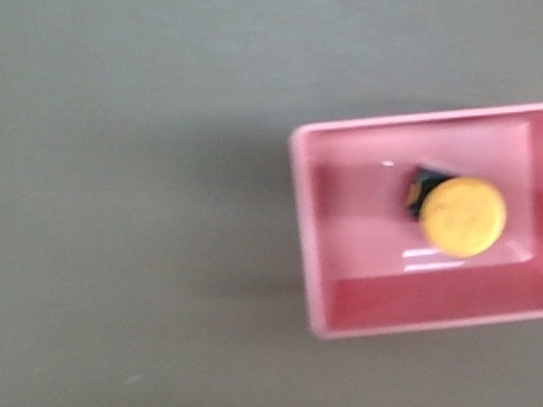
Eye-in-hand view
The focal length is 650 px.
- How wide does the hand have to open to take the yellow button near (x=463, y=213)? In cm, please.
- 3.9 centimetres
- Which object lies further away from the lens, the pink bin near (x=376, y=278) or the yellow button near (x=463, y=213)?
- the pink bin
